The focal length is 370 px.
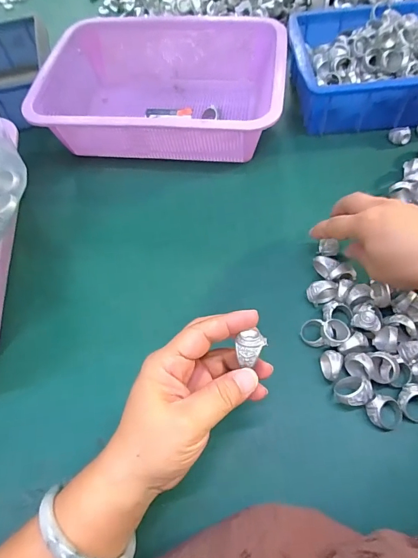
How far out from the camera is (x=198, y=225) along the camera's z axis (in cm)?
42.4

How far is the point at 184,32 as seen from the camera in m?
0.54

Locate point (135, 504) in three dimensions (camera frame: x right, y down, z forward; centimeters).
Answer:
(-4.5, 13.6, 22.2)

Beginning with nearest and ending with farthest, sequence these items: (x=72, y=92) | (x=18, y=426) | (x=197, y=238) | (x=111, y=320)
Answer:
(x=18, y=426)
(x=111, y=320)
(x=197, y=238)
(x=72, y=92)

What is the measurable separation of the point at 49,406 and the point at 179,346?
0.17m

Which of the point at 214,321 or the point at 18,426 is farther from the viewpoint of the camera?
the point at 18,426

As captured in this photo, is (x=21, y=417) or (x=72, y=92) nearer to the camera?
(x=21, y=417)

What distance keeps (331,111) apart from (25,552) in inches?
19.96

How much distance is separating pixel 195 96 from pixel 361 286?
0.38 meters

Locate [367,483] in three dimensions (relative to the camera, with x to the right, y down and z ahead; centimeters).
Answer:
(12.6, 16.3, 29.2)

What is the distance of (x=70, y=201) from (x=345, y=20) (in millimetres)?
452

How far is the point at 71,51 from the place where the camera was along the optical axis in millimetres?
502

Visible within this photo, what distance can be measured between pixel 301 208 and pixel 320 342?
170 millimetres

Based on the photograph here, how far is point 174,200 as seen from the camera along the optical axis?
17.49 inches

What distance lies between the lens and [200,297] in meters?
0.38

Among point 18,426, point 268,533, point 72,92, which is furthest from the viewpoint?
point 72,92

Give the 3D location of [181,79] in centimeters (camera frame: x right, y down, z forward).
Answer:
(-4.2, -30.2, 55.7)

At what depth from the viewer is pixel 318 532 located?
23.4cm

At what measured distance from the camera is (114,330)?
369mm

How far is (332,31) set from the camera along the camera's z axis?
0.51 m

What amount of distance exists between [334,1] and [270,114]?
339mm

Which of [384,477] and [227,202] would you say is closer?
[384,477]

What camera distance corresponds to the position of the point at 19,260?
0.41 meters
